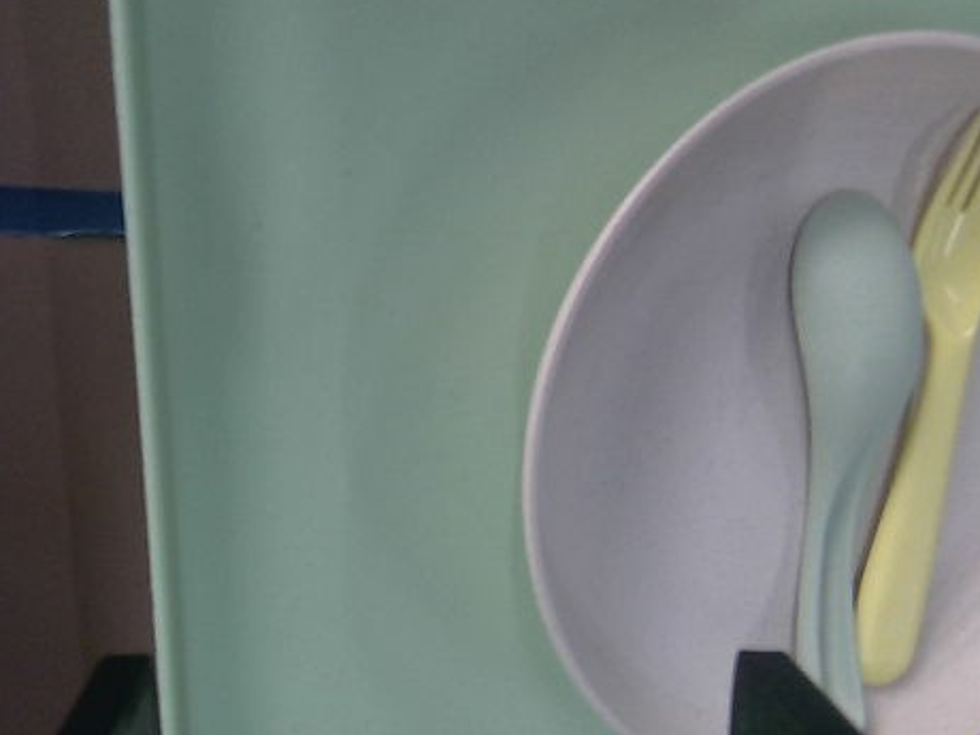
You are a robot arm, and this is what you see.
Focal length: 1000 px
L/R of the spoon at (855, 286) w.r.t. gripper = right
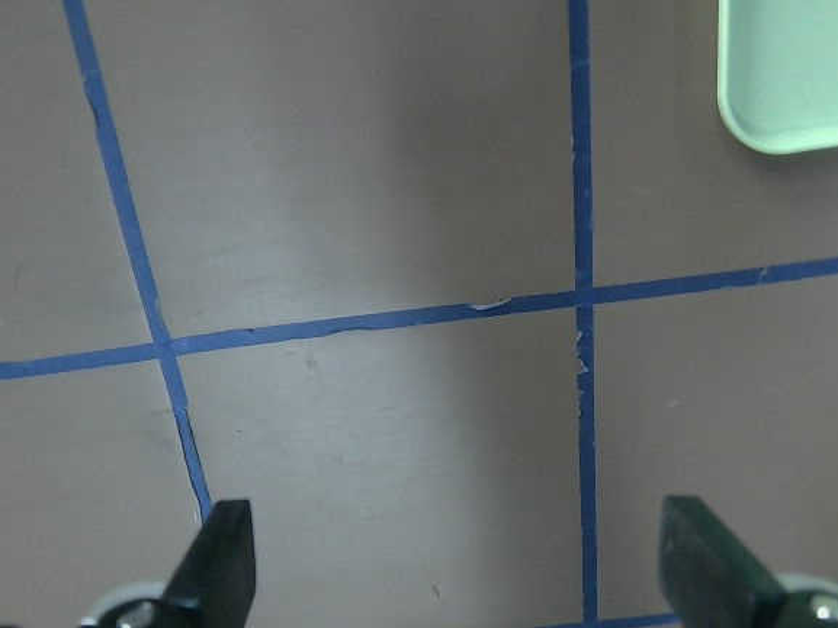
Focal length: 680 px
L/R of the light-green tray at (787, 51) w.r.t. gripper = right
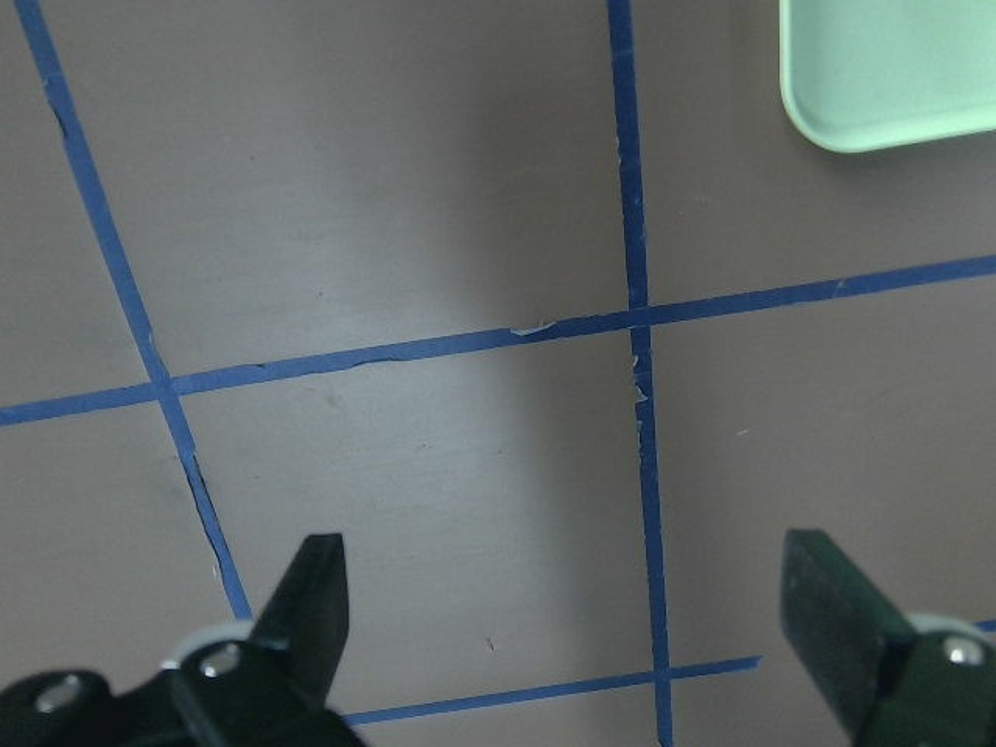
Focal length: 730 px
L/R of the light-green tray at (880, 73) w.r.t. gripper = right
